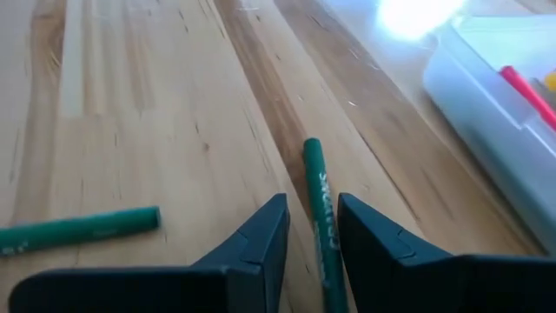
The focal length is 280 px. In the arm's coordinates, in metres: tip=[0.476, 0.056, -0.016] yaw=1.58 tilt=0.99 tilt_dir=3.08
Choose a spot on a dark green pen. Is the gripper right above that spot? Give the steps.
Dark green pen: pixel (317, 204)
Going straight down, the gripper lands at: (309, 205)
Error right in the image ≈ 0.003 m
Error up in the image ≈ 0.000 m
Image right, in the arm's axes = (cos(yaw), sin(yaw)) = (cos(1.58), sin(1.58)) = (-0.009, 1.000)
Image up, in the arm's axes = (-sin(yaw), cos(yaw)) = (-1.000, -0.009)
Move = error right × image right + error up × image up = 0.003 × (-0.009, 1.000) + 0.000 × (-1.000, -0.009) = (0.000, 0.003) m
Target = tip + move = (0.476, 0.056) + (0.000, 0.003) = (0.476, 0.059) m
Length of the move = √(0.000² + 0.003²) = 0.003 m
Lined up (within 0.02 m)? 0.003 < 0.02, so yes
